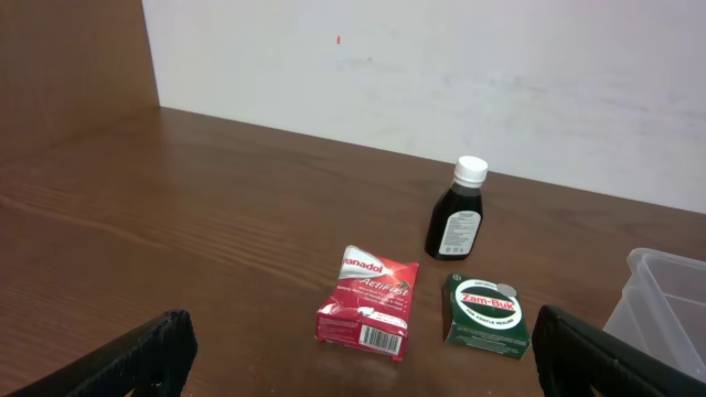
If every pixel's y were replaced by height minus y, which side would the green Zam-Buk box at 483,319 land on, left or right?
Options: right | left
right

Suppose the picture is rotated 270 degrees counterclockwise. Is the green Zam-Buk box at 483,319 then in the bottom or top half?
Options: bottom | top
bottom

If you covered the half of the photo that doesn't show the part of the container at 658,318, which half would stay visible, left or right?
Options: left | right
right

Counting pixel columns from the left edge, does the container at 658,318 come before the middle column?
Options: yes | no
no

